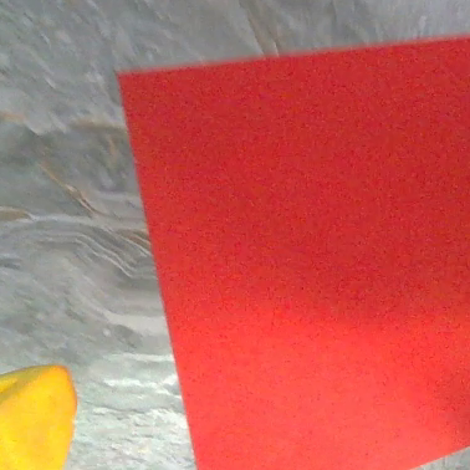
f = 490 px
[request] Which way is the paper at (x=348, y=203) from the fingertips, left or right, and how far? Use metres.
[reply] right by 0.022
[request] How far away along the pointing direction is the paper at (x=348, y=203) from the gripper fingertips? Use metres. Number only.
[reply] 0.126
